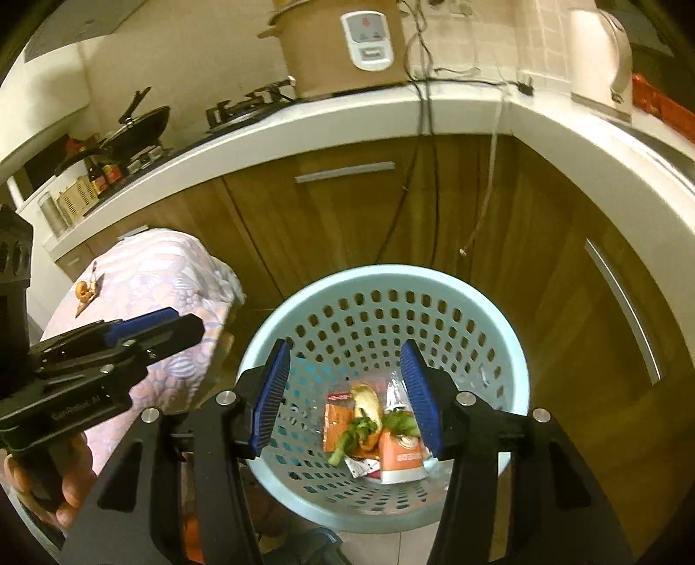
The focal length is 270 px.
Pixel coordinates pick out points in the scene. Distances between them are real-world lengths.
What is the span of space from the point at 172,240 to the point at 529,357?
0.600 metres

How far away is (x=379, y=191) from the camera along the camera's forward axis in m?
0.382

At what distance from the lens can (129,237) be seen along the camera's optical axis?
456mm

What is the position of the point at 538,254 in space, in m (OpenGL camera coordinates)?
(0.260, 0.040, -0.295)

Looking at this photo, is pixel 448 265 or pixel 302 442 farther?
pixel 448 265

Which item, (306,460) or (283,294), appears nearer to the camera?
(306,460)

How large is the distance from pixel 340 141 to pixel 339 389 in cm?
36.2

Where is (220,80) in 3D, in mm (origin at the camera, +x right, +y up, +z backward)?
(-456, 725, -671)

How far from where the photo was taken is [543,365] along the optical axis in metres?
0.283

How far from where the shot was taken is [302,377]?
32.6 cm

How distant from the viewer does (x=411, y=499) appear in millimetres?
187

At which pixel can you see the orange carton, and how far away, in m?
[401, 456], 0.295 m

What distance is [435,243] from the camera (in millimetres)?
438

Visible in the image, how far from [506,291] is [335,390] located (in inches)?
13.94

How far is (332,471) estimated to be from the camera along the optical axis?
282mm

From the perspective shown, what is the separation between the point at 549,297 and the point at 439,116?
268 millimetres

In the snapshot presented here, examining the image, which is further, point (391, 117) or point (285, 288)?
point (285, 288)

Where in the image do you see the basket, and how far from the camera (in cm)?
(382,287), 31.5 cm

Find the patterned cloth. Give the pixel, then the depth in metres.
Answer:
(160, 273), 0.311 metres

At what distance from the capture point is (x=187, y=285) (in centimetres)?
30.7
